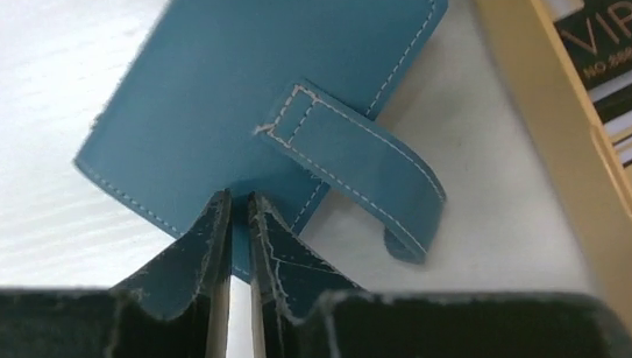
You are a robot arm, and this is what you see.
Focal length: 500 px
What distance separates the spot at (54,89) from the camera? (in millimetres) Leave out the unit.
173
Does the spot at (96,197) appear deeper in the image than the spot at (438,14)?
Yes
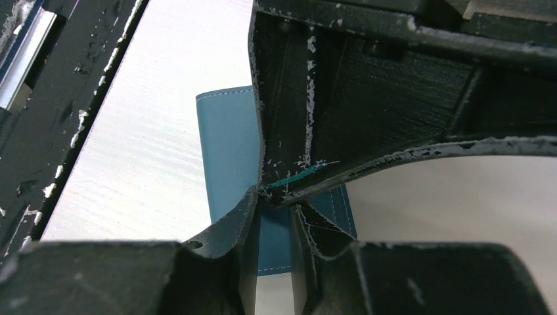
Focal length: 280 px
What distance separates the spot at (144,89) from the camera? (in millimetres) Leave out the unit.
180
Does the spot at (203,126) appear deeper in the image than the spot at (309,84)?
Yes
